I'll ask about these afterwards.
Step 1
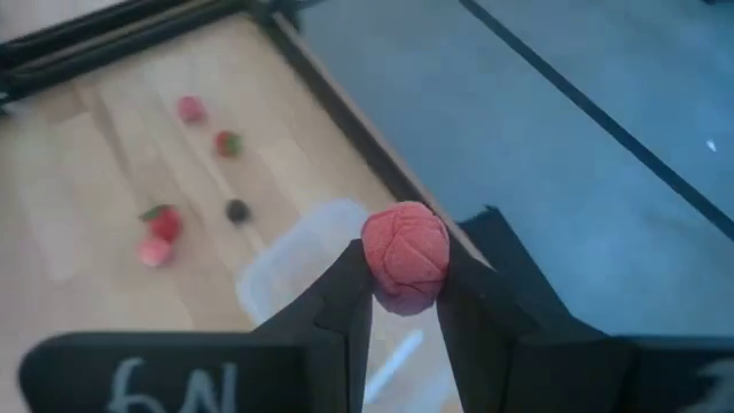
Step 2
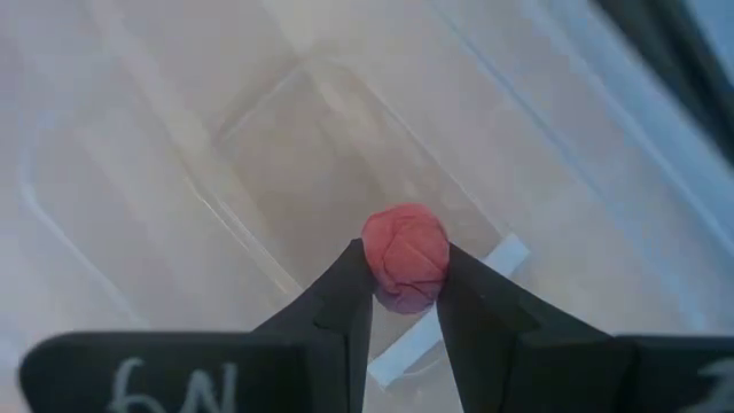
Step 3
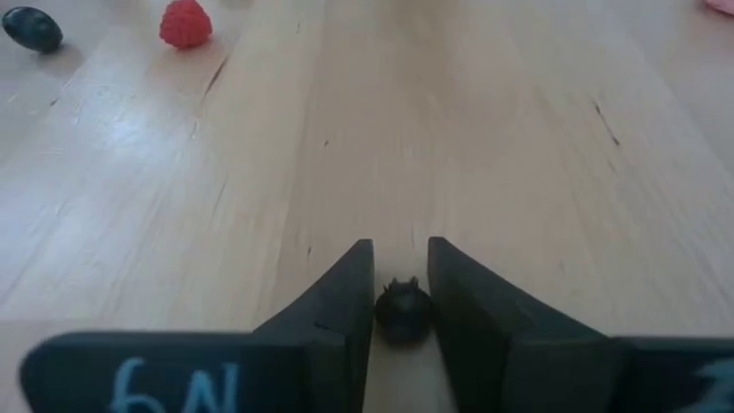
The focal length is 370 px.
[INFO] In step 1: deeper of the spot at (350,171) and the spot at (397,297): the spot at (350,171)
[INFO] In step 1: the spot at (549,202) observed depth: 129 cm
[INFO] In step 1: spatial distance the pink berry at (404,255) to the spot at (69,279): 41 cm
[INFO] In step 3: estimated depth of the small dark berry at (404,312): 9 cm
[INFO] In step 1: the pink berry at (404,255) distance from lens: 9 cm
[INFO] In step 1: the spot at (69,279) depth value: 36 cm
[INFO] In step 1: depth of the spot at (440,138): 139 cm
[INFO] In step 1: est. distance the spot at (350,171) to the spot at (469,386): 36 cm
